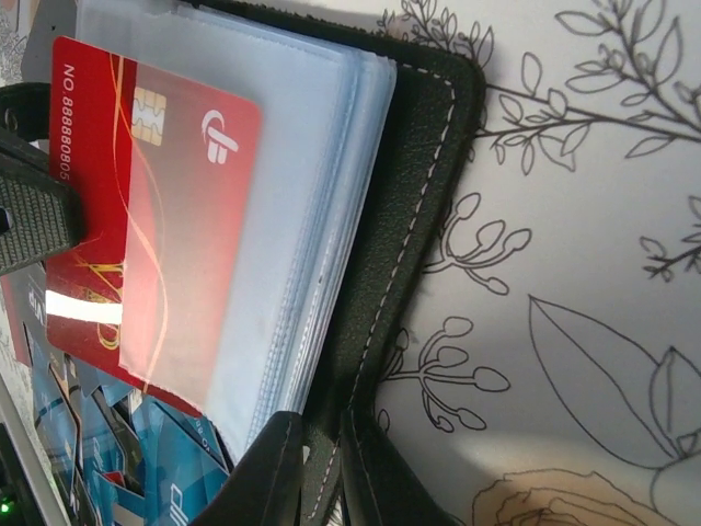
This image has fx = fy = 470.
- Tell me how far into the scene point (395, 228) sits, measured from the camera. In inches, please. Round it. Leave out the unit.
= 3
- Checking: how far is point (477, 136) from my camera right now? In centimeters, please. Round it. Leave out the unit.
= 7
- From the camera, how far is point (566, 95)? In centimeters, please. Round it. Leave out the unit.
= 6
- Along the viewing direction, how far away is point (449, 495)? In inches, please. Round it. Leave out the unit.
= 3
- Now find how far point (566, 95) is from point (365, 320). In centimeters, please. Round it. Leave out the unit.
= 5
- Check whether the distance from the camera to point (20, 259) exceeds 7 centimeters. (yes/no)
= Yes
